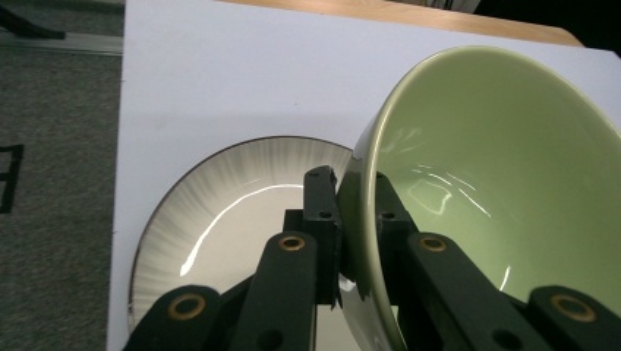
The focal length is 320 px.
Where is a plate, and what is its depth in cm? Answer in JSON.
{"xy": [216, 218], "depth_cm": 19.5}
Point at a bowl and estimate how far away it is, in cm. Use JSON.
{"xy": [492, 145], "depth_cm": 13.2}
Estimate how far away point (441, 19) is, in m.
0.49
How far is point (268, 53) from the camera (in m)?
0.30
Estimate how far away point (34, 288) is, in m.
0.68
